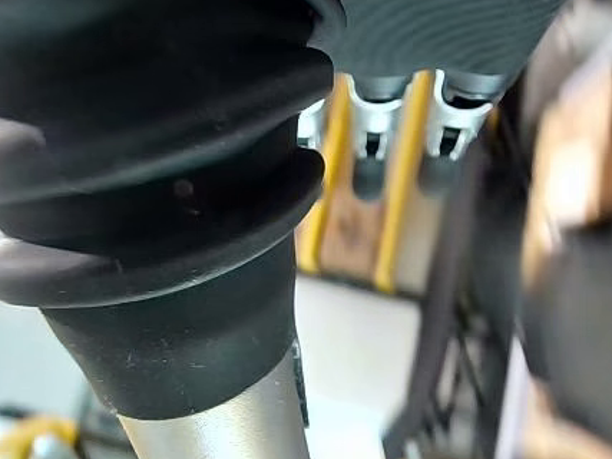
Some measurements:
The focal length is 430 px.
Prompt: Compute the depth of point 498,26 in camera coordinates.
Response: About 76 mm

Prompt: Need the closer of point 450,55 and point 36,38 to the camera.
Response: Point 36,38

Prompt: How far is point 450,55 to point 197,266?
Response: About 63 mm

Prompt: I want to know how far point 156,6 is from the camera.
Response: About 45 mm

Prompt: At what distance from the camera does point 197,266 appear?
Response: About 58 mm

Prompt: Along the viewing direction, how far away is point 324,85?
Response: About 63 mm

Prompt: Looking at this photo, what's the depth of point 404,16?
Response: About 73 mm

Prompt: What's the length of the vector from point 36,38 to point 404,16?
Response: About 55 mm

